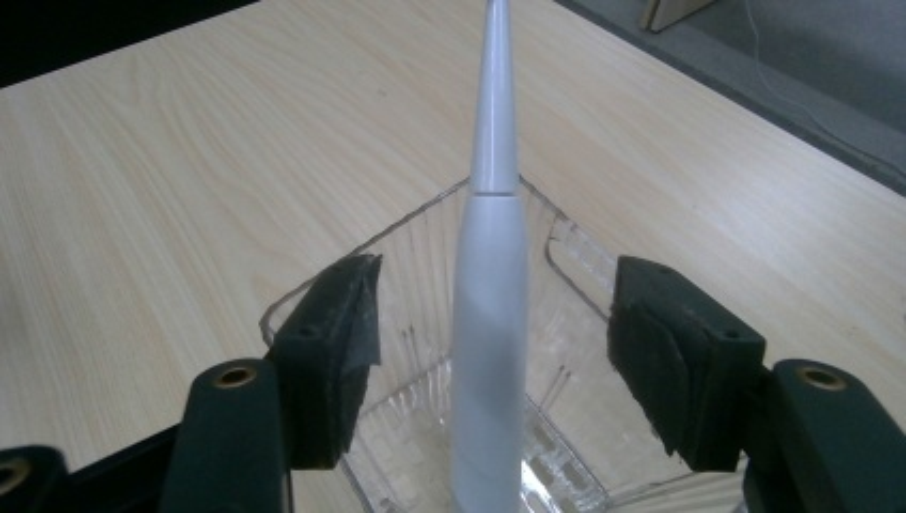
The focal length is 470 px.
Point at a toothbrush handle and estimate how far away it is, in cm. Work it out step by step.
Pixel: (488, 311)
Edge pixels: (458, 256), (526, 256)
Apparent size = 526 - 458 = 68 px
Real size ~ 2.1 cm
Distance from the camera = focal length * real size / apparent size = 470 * 2.1 / 68 = 14.5 cm
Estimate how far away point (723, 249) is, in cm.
27.8
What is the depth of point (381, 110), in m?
0.347
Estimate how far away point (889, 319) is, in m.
0.252
